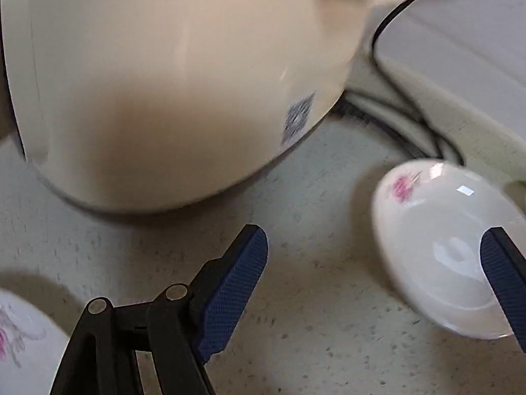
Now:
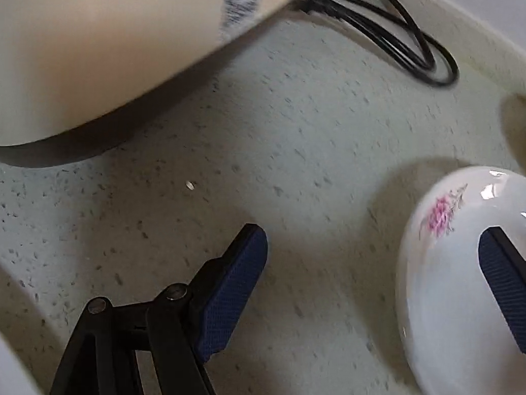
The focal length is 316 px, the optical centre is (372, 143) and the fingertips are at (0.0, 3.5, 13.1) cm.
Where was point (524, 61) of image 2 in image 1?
[525, 151]
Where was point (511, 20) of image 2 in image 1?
[512, 115]
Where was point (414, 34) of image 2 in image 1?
[426, 131]
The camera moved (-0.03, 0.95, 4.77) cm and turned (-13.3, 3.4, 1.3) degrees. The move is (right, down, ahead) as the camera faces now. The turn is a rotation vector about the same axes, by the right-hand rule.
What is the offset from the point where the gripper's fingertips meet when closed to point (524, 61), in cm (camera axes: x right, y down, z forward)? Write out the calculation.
In image 1: (525, 151)
Lens distortion: too large to triangulate
Estimated depth ≈ 27.7 cm
Right of the camera ≈ 15.0 cm
Down from the camera ≈ -8.1 cm
Offset = (right, down, depth) − fingertips = (15.0, -8.1, 27.7) − (0.0, 3.5, 13.1) = (15.0, -11.6, 14.6) cm
Between the fingers? no
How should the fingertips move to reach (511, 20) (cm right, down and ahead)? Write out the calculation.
In image 1: (512, 115)
Lens distortion: too large to triangulate
Estimated depth ≈ 26.3 cm
Right of the camera ≈ 13.2 cm
Down from the camera ≈ -11.7 cm
Offset = (right, down, depth) − fingertips = (13.2, -11.7, 26.3) − (0.0, 3.5, 13.1) = (13.2, -15.2, 13.2) cm
Between the fingers? no
